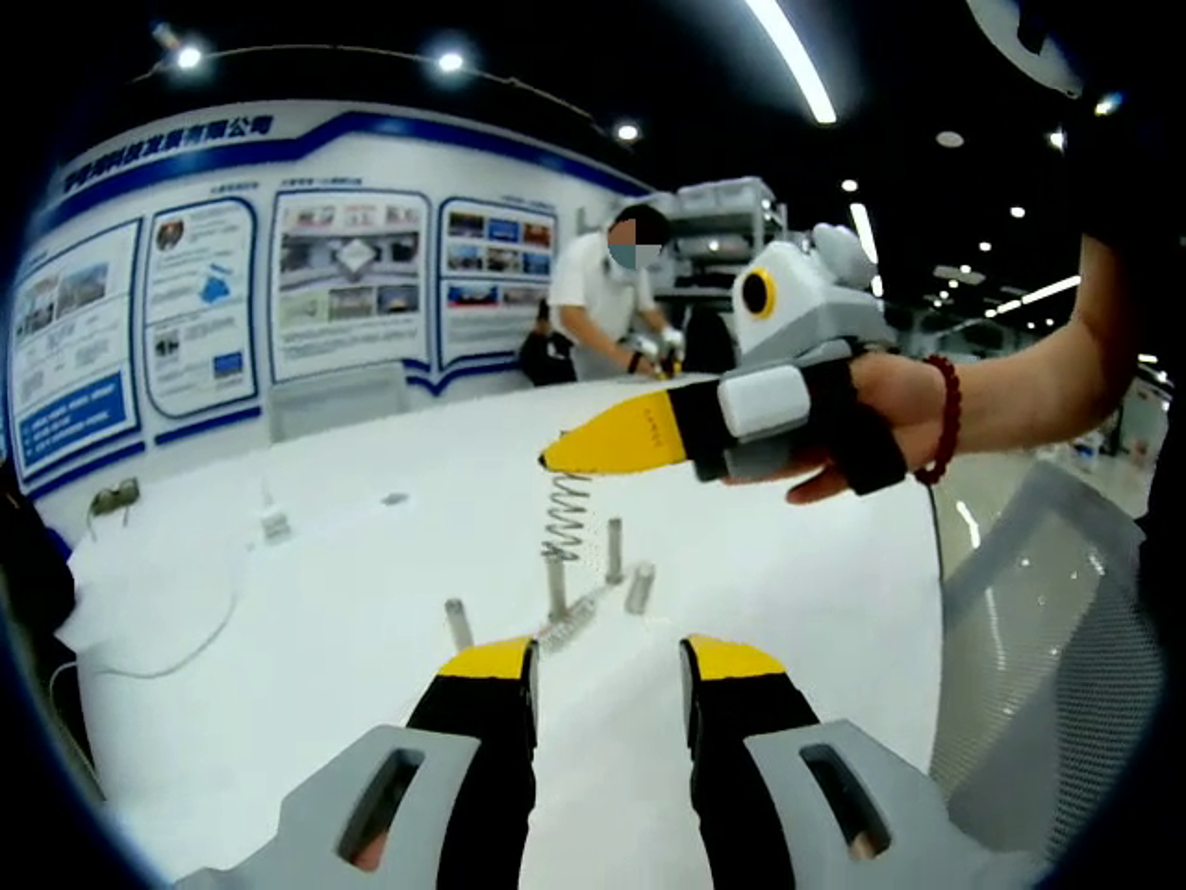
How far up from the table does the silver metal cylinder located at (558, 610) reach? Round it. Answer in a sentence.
It's 5 cm tall.

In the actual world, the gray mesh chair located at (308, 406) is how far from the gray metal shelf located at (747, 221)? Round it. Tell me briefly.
Somewhere around 260 cm.

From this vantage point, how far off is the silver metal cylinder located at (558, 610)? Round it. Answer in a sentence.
That's 27 cm.

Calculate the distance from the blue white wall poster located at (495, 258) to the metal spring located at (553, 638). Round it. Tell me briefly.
Estimated: 259 cm.

